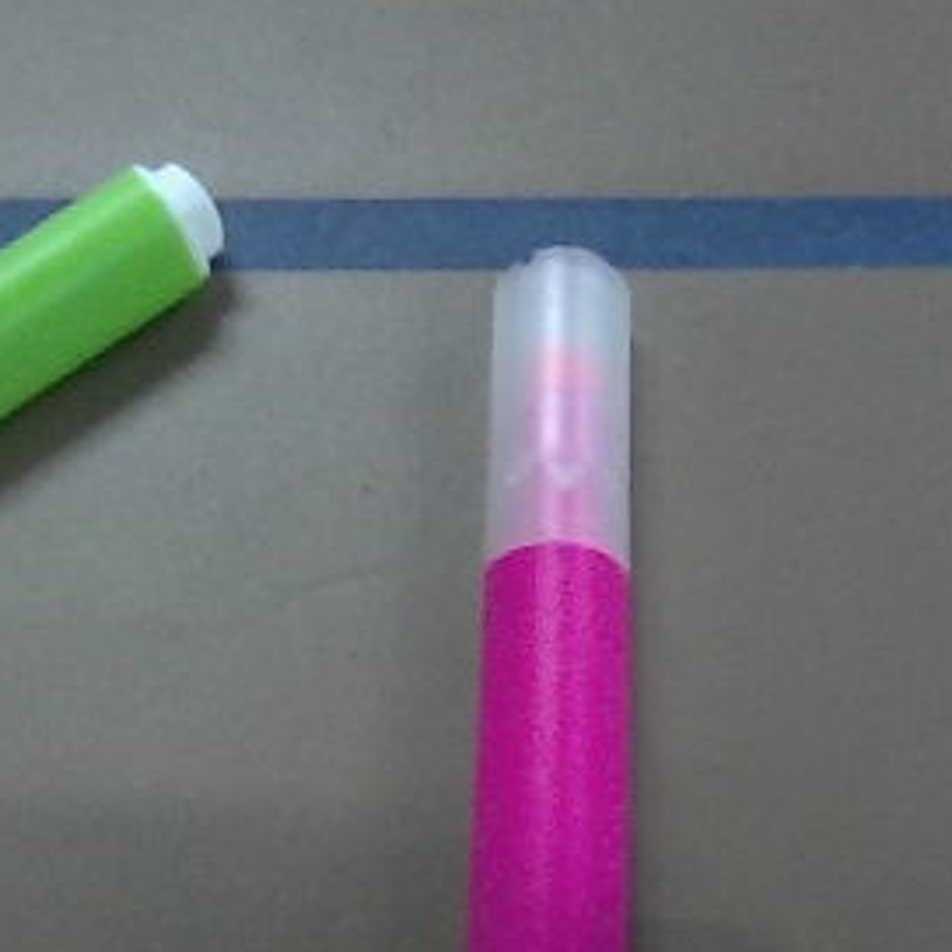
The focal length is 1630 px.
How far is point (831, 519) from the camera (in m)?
0.183
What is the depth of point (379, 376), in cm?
19.0
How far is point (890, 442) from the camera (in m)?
0.186
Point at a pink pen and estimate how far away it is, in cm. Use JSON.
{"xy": [551, 852], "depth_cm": 15.5}
